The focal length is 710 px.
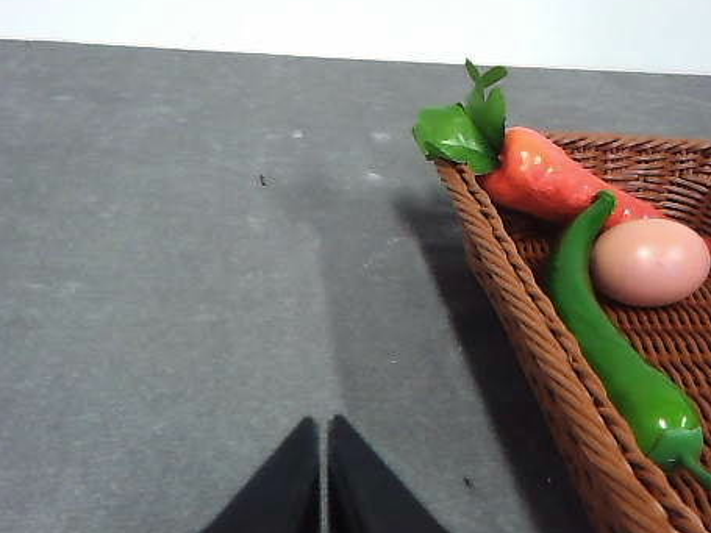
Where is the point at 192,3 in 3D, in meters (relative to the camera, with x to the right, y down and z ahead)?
(-0.160, -0.259, 0.694)

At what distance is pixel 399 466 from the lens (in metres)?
0.29

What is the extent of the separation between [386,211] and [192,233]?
128mm

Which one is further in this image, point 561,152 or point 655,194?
point 655,194

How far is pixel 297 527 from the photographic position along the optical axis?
91 mm

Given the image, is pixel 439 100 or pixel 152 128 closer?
pixel 152 128

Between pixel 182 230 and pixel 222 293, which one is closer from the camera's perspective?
pixel 222 293

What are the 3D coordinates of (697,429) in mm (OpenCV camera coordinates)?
(121, 57, 258)

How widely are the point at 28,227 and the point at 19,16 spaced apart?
37.5 cm

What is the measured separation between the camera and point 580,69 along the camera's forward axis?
2.564 feet

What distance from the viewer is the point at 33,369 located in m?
0.31

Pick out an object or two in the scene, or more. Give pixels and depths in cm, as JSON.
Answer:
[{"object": "green pepper", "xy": [613, 360], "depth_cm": 28.0}]

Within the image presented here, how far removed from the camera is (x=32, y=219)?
41.4 centimetres

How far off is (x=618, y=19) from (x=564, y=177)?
46.2cm

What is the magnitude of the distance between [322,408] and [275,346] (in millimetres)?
47

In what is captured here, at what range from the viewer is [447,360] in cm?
34.5

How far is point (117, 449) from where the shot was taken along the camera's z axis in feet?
0.91

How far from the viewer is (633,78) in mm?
763
